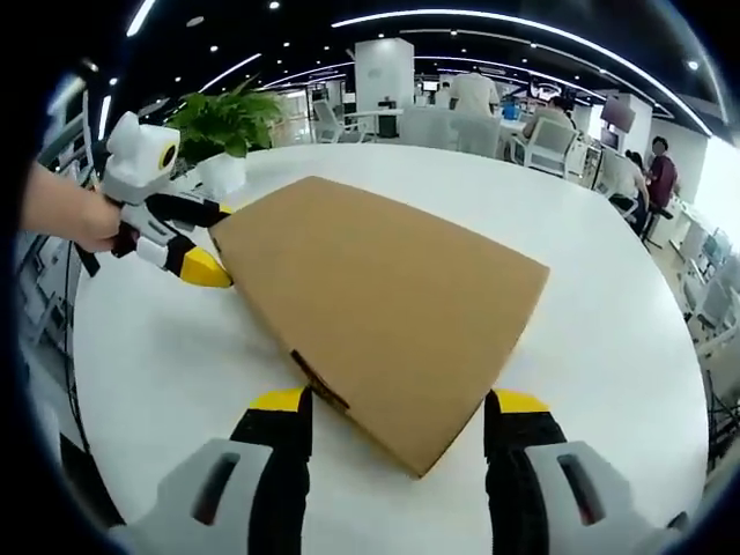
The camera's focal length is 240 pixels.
Next, the distance between the surface at 312,302 and the surface at 319,296.
Straight line: 0.2 inches.
Check whether the surface at 319,296 lies at a greater depth than the surface at 450,422.
yes
Which object has the greater depth, the surface at 356,470 or the surface at 445,186?
The farther one is the surface at 445,186.
is the surface at 202,168 behind the surface at 582,335 depth-wise
yes
Based on this photo, what's the distance between the surface at 356,470 and the surface at 445,186?
Close to 20.6 inches.
Kindly provide the distance between the surface at 450,422 and the surface at 582,335.
Estimated: 9.3 inches.
